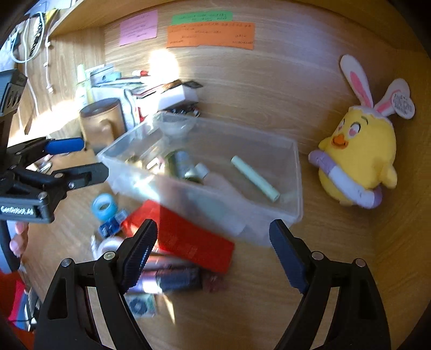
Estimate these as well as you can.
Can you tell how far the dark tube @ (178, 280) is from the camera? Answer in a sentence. Along the camera's viewing axis, the dark tube @ (178, 280) is 133 millimetres out.
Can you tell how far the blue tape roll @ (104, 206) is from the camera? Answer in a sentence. Along the camera's viewing axis, the blue tape roll @ (104, 206) is 215 millimetres out.
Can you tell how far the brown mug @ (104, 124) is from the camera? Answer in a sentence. Along the camera's viewing axis, the brown mug @ (104, 124) is 238 millimetres out.
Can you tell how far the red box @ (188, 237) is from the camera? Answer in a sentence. Along the camera's viewing axis, the red box @ (188, 237) is 178 millimetres out.
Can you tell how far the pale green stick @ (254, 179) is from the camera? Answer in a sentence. Along the camera's viewing axis, the pale green stick @ (254, 179) is 261 millimetres out.
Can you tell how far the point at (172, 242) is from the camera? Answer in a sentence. Along the camera's viewing axis, the point at (172, 242) is 163 millimetres out.
